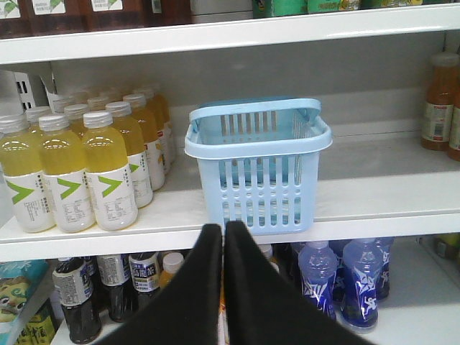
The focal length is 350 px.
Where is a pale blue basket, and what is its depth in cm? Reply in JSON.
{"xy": [256, 149], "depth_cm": 44.6}
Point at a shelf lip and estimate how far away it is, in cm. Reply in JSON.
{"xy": [364, 23], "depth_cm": 44.3}
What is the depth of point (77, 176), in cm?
54.1
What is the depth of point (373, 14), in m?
0.44
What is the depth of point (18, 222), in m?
0.58
